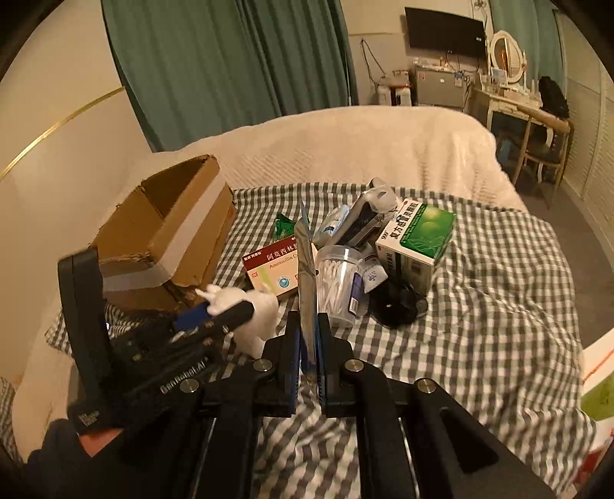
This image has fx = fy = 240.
extra depth of the checked cloth at pixel (499, 299) over the spot at pixel (168, 368): 0.131 metres
viewer distance to the open cardboard box at pixel (165, 230): 0.255 metres
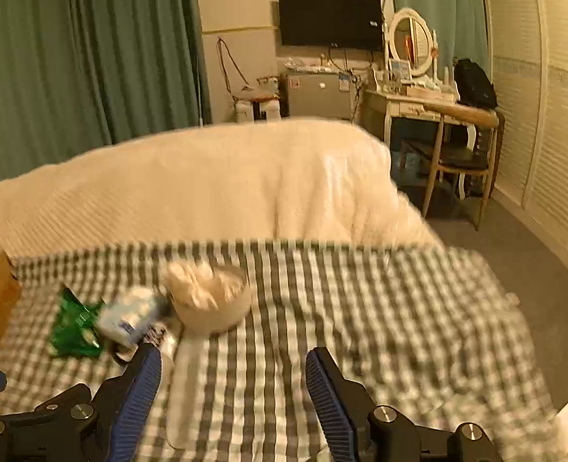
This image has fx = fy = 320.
extra depth of the spot at pixel (452, 158) over the spot at pixel (131, 408): 1.501 metres
viewer distance to the spot at pixel (69, 22): 1.496 metres
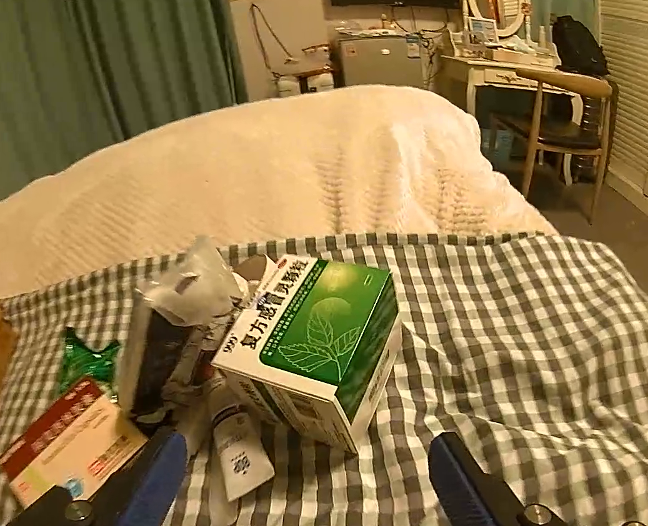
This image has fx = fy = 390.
extra depth of the spot at pixel (214, 396) over the green-and-white leaf-printed carton at pixel (319, 343): 0.041 metres
viewer distance to the spot at pixel (332, 219): 0.407 metres
